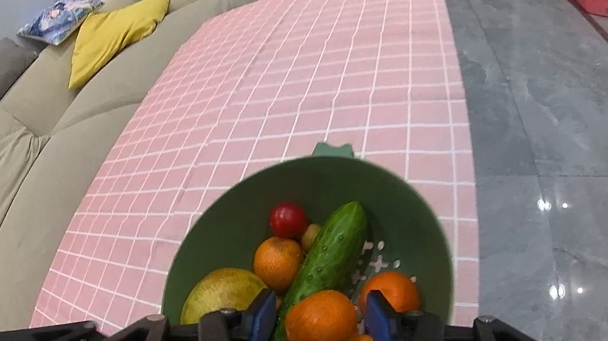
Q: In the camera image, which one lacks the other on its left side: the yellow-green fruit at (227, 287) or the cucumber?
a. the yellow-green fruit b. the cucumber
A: a
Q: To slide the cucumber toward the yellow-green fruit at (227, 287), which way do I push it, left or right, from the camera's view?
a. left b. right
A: a
